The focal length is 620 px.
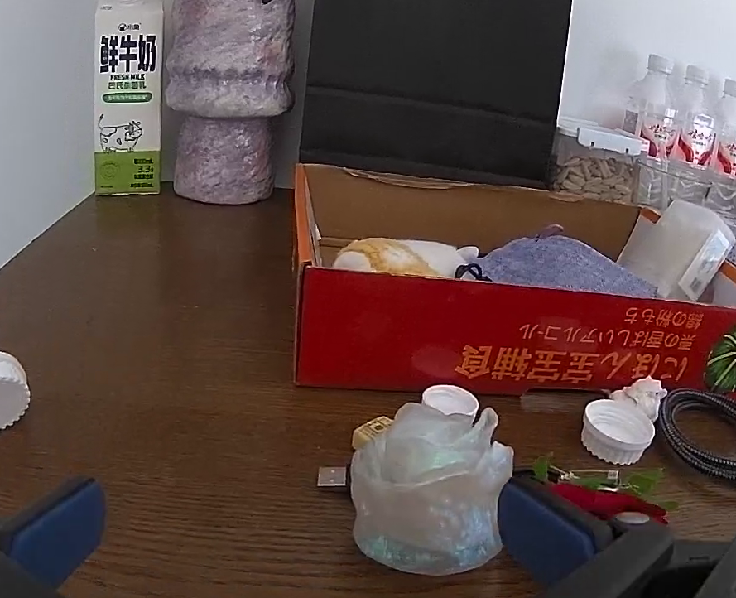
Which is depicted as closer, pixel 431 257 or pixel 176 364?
pixel 176 364

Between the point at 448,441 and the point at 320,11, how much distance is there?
0.476 m

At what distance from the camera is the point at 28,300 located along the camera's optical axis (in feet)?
1.250

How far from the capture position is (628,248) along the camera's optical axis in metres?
0.555

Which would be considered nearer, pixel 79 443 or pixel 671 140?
pixel 79 443

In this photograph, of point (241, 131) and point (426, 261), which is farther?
point (241, 131)

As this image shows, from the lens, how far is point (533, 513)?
11.9 centimetres

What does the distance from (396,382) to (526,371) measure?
0.243 ft

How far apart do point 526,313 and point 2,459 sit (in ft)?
0.889

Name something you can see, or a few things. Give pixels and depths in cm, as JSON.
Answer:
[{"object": "red box", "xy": [538, 337], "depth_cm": 32.9}]

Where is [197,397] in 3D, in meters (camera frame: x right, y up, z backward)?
(-0.088, -0.051, -0.309)

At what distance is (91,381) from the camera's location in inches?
12.13

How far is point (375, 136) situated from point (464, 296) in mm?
332

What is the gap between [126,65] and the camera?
0.566 metres

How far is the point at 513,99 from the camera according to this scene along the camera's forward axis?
58.5 cm

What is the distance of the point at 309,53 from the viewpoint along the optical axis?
2.051 feet

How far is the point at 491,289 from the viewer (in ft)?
1.021

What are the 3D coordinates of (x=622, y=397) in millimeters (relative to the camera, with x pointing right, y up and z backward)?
(148, -55, -334)
